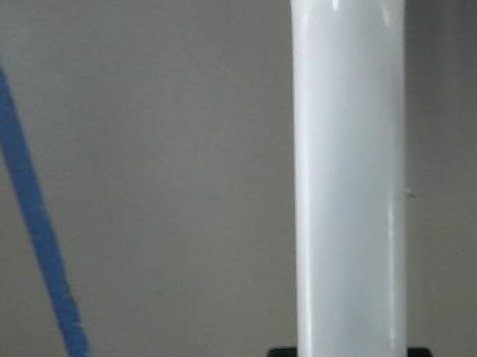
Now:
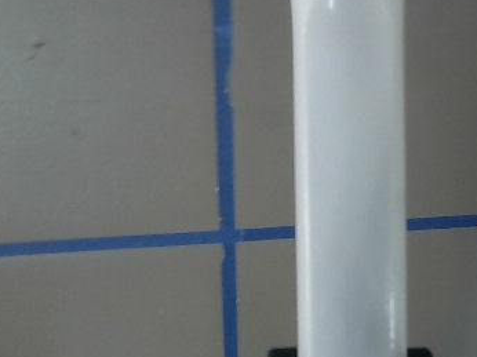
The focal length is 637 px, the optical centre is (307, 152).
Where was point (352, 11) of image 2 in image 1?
moved
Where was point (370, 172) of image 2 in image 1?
moved
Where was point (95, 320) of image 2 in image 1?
out of view
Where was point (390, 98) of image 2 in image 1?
moved
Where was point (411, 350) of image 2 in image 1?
on the gripper
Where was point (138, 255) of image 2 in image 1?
out of view
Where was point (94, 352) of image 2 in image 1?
out of view
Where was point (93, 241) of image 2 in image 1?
out of view
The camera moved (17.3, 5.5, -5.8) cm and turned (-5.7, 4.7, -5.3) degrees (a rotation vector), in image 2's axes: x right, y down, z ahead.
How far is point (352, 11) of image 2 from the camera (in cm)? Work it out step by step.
Match in image 1: it moved, so can't triangulate
Estimated depth ≈ 12.8 cm
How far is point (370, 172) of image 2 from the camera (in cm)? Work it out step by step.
Match in image 1: it moved, so can't triangulate
Estimated depth ≈ 13.1 cm
